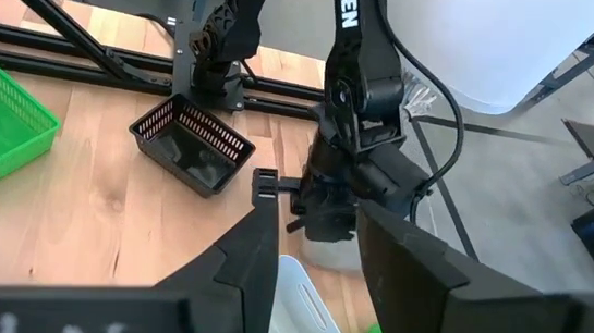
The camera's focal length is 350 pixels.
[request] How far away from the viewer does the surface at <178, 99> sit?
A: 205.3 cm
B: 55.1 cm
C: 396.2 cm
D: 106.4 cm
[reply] B
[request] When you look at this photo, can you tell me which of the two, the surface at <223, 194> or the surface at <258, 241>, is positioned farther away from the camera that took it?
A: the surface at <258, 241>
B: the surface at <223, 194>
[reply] B
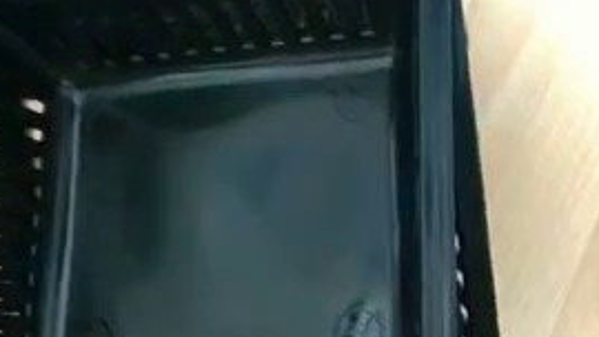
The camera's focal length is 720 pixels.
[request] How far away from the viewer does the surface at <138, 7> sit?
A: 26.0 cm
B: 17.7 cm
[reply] B
